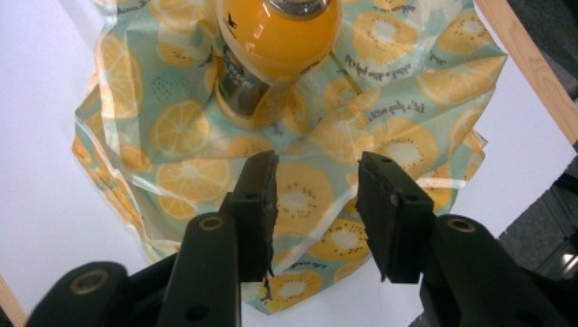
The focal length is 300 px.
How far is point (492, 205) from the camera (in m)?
0.301
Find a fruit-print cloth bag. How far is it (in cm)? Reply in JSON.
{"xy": [391, 98], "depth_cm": 19.3}
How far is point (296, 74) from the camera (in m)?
0.148
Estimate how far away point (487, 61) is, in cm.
18.3
